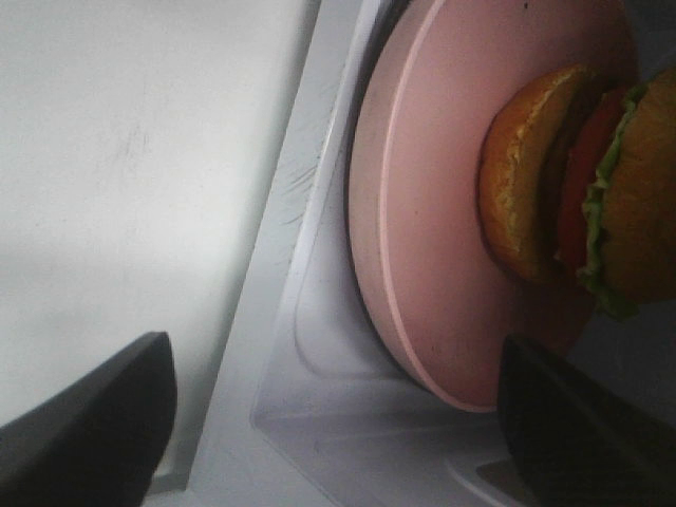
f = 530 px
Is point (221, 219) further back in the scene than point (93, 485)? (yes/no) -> yes
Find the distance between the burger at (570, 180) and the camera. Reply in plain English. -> It's 23.9 cm away.
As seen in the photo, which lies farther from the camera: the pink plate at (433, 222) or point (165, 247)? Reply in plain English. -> The pink plate at (433, 222) is the farther one.
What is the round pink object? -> A plate
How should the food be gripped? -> Hold it gently by both bun halves so the layers don't get squashed or slip apart.
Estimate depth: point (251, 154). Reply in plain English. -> I'd say 23.6 cm.
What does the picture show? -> A burger with lettuce and tomato sits on a pink plate beside a pale grey-white panel and edge, with dark gripper fingers at the bottom.
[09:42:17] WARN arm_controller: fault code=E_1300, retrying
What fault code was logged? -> The logged fault code is E_1300.
